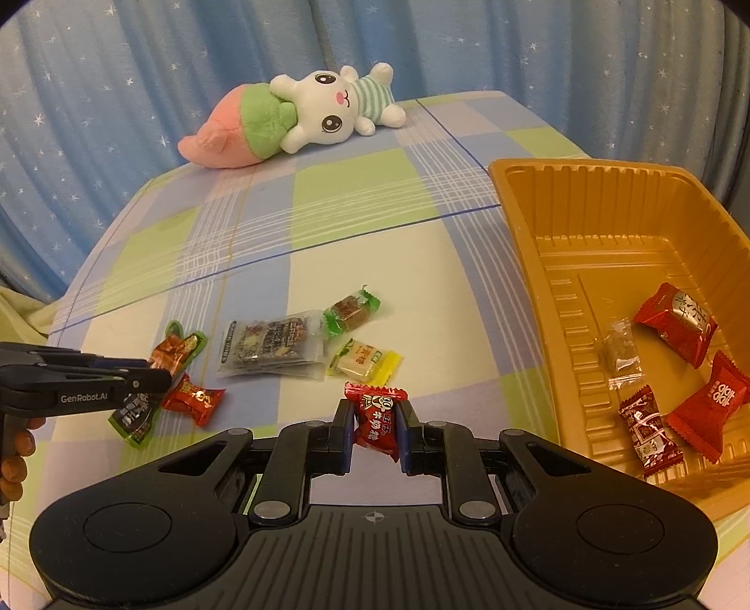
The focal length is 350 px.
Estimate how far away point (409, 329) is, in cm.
24.7
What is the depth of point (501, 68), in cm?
59.1
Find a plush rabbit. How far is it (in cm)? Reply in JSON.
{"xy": [300, 117], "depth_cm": 43.8}
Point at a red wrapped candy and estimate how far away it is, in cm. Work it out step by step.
Pixel: (376, 418)
Opposite edges: (368, 448), (377, 386)
Span in the image = √((377 − 368)² + (448 − 386)²) = 63 px
True span ≈ 2.5 cm
Distance = focal length × true span / span in the image = 350 × 2.5 / 63 = 13.9 cm
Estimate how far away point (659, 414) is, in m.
0.149
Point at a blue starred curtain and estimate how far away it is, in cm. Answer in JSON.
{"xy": [141, 69], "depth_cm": 47.1}
